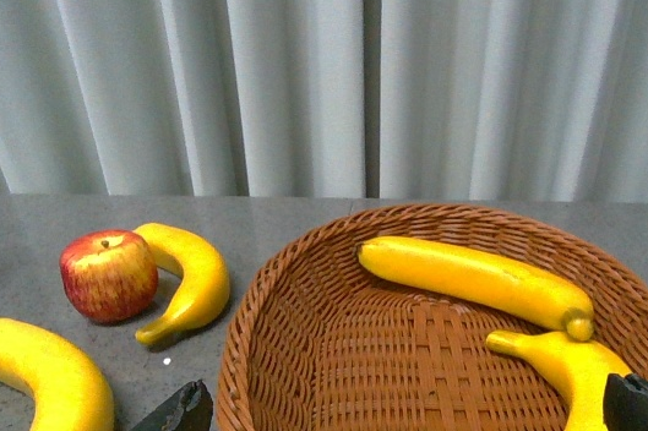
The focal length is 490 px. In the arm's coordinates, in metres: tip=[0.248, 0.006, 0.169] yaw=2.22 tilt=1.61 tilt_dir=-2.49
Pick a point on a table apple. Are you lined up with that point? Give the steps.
Table apple: at (109, 276)
Where the gripper would land if lowered straight down: below the picture
Gap right in the picture ~ -0.197 m
Gap up in the picture ~ 0.247 m
Picture right, in the arm's axes = (cos(yaw), sin(yaw)) = (cos(2.22), sin(2.22)) = (-0.605, 0.797)
Picture up, in the arm's axes = (-sin(yaw), cos(yaw)) = (-0.797, -0.605)
Move = gap right * picture right + gap up * picture up = -0.197 * (-0.605, 0.797) + 0.247 * (-0.797, -0.605) = (-0.078, -0.306) m
Goal = tip + move = (0.248, 0.006) + (-0.078, -0.306) = (0.170, -0.300) m
Distance to move = sqrt((-0.078)**2 + (-0.306)**2) = 0.316 m
Lined up (within 0.02 m)? 0.316 >= 0.02, so no
